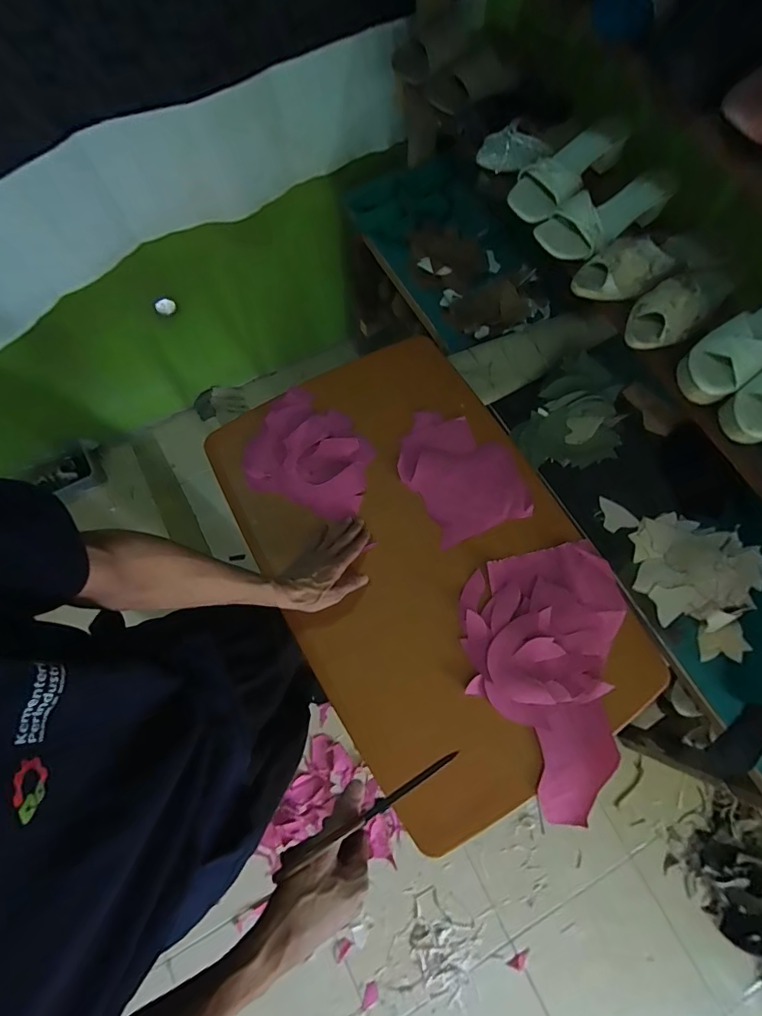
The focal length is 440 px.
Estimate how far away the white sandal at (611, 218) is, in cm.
69.4
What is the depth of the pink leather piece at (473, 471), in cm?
75.3
